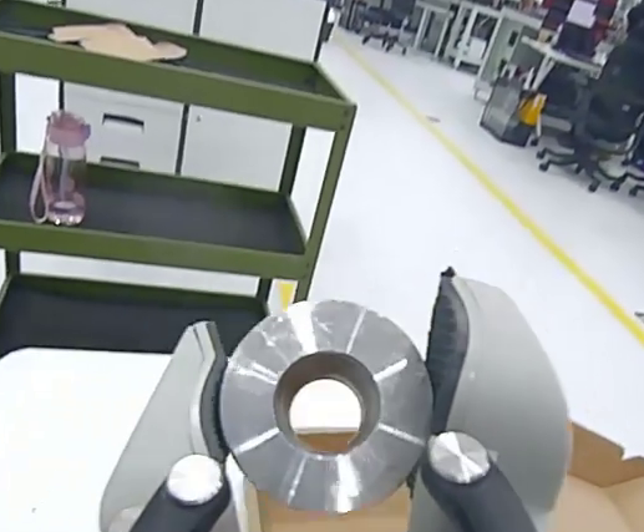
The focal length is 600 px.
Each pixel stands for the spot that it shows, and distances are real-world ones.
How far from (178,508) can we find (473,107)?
16.963 ft

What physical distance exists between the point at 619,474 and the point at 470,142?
3.61 meters

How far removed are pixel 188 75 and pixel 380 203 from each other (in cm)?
180.8

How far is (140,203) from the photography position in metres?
1.29

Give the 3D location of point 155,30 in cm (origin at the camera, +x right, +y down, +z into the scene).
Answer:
(-33.0, -45.1, 120.8)

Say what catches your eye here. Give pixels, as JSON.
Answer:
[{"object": "metal ring", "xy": [380, 451]}]

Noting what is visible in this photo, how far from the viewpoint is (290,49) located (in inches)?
68.62

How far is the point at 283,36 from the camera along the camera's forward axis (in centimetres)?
172.2

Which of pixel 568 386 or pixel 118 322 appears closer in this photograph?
pixel 118 322

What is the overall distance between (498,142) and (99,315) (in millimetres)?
3417

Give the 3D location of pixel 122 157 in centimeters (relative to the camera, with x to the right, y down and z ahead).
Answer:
(-60.9, -31.6, 184.1)

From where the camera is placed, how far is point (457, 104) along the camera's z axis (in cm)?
486.1

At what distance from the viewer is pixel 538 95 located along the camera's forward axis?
416.5cm

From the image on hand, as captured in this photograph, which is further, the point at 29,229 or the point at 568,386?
the point at 568,386

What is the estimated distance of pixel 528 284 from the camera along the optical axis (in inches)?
92.22

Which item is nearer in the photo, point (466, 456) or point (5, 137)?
point (466, 456)

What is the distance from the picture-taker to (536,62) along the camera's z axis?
429.2cm

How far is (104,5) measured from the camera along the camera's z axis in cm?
163.3
